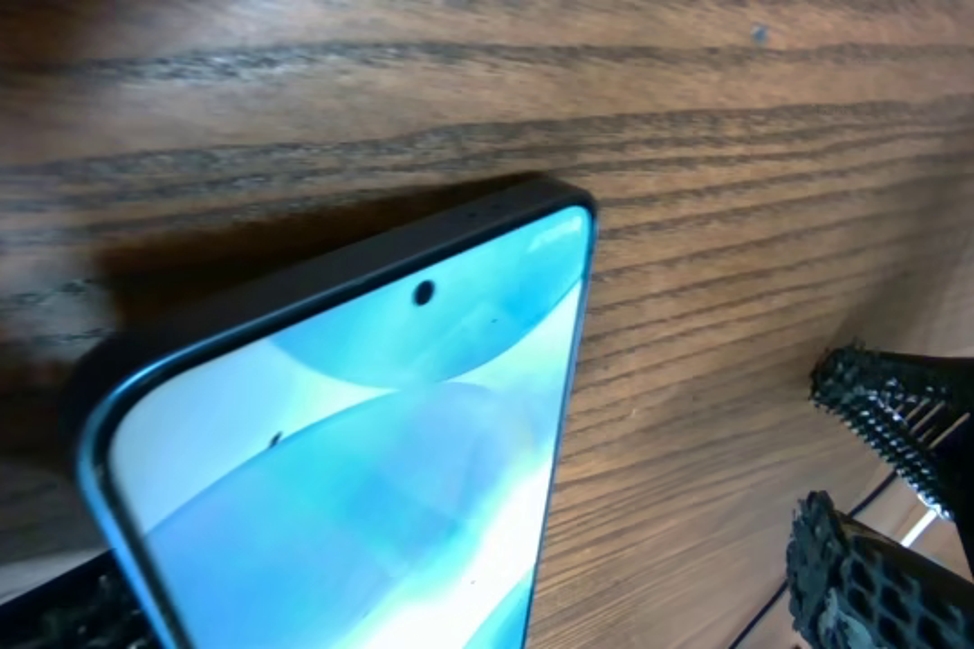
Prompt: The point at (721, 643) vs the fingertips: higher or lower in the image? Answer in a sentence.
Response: The point at (721, 643) is lower in the image.

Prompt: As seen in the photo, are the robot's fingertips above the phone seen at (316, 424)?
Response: No.

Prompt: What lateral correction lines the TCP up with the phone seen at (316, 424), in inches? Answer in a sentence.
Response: The left/right displacement of the phone seen at (316, 424) relative to the tool tip is 1.0 in to the left.

